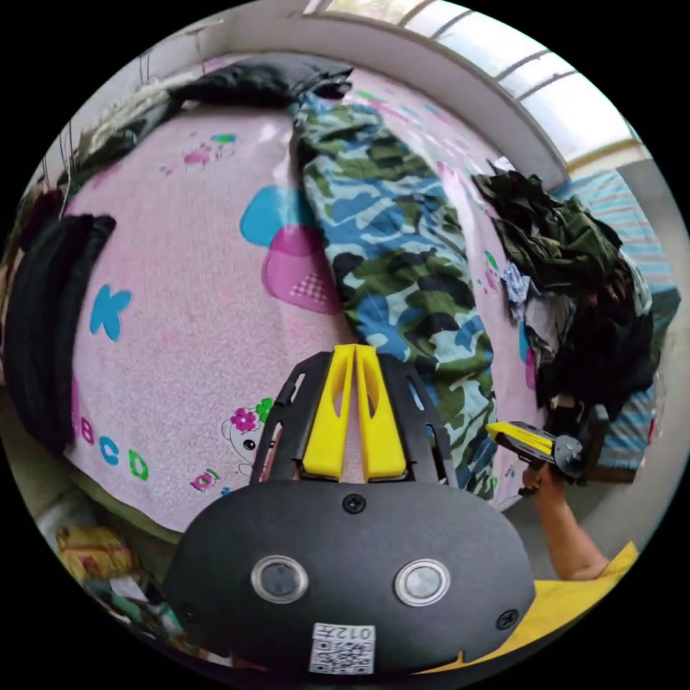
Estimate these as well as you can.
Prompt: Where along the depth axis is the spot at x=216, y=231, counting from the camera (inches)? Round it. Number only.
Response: 8

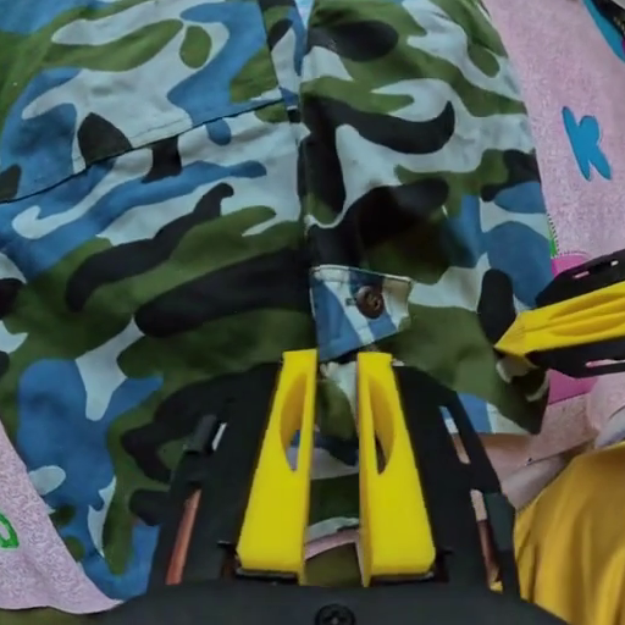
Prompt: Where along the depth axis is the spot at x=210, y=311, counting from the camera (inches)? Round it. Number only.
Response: 7

